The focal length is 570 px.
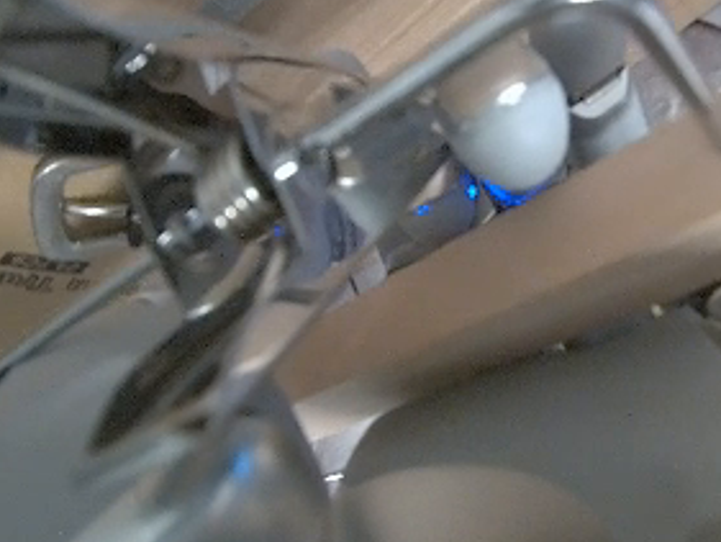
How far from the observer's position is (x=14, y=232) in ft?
0.783

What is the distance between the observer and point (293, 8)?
27.5 cm

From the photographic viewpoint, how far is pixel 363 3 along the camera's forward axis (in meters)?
0.285

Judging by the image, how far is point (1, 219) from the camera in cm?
23.1
